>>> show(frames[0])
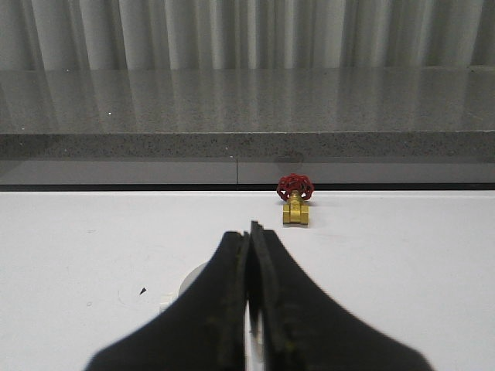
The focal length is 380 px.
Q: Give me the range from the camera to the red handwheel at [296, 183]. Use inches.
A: Around 20.7in
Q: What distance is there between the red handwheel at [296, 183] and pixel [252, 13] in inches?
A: Around 25.9in
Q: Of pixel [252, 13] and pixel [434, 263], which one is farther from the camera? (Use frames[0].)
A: Pixel [252, 13]
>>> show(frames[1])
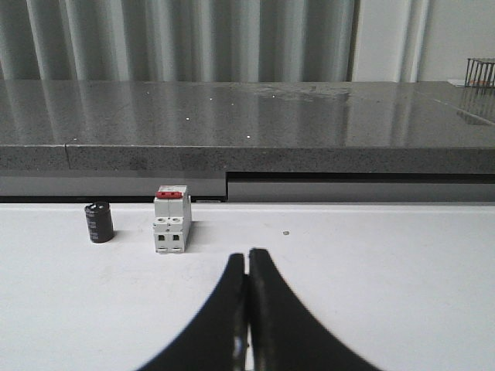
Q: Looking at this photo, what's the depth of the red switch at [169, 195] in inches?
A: Around 18.2in
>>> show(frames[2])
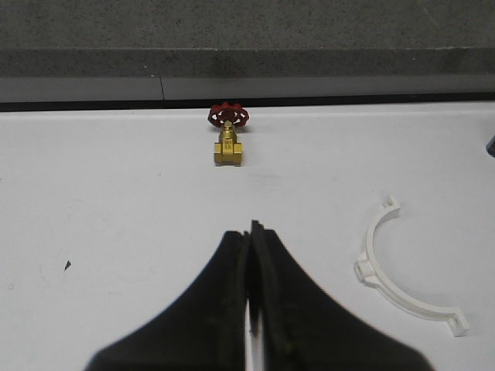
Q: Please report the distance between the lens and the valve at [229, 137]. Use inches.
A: Around 18.1in
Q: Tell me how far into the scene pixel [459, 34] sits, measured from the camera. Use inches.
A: Around 19.3in
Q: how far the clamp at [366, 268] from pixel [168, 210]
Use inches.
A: Around 8.5in
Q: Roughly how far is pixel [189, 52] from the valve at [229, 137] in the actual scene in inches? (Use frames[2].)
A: Around 4.4in
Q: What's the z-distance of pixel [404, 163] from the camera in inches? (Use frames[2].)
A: Around 18.7in
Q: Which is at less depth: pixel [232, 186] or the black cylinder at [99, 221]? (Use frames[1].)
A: The black cylinder at [99, 221]
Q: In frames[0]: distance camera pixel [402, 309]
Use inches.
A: Around 14.0in
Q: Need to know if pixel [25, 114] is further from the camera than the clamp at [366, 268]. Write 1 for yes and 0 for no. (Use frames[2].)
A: 1
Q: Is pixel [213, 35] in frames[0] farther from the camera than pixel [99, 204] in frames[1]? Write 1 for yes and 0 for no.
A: 1
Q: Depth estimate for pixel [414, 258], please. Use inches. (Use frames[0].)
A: Around 16.7in
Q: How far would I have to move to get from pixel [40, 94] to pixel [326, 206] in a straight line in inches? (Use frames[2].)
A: Around 15.5in
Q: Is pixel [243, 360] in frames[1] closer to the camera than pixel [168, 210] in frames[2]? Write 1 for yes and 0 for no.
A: 1
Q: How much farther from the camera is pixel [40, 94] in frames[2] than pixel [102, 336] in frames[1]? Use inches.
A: 5.7in
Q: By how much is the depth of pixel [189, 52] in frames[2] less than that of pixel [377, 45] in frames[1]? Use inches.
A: 22.2in
